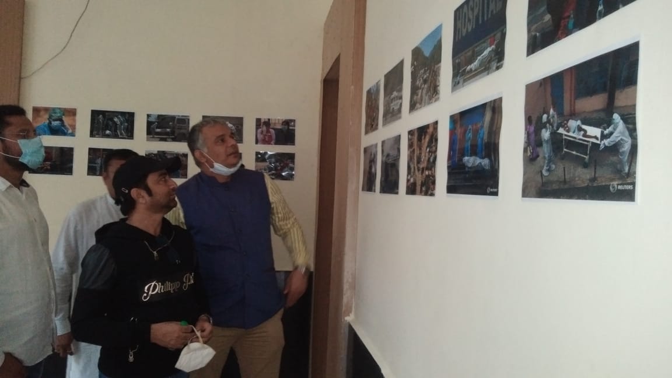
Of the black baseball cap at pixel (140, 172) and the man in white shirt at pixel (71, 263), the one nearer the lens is the black baseball cap.
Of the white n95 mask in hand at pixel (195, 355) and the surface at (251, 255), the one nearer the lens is the white n95 mask in hand at pixel (195, 355).
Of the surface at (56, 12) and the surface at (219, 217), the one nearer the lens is the surface at (219, 217).
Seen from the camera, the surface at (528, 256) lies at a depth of 3 feet.
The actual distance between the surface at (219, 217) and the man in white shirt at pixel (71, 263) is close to 2 feet.
